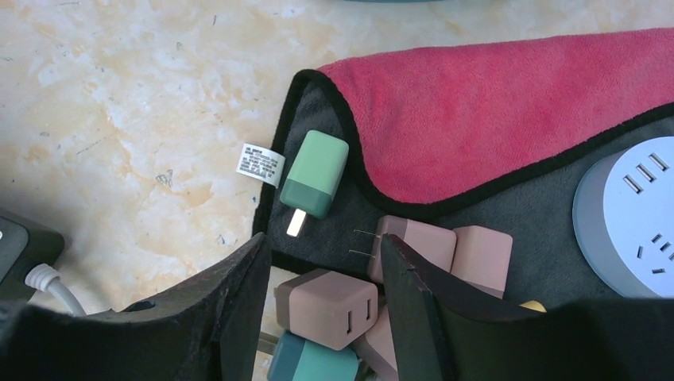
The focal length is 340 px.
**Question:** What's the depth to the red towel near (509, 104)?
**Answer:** 23.2 centimeters

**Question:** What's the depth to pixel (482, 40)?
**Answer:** 25.1 centimeters

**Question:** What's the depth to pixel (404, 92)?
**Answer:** 21.7 centimeters

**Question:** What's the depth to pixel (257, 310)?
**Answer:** 11.9 centimeters

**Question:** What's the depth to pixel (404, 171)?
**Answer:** 22.6 centimeters

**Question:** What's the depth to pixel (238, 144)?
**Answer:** 23.5 centimeters

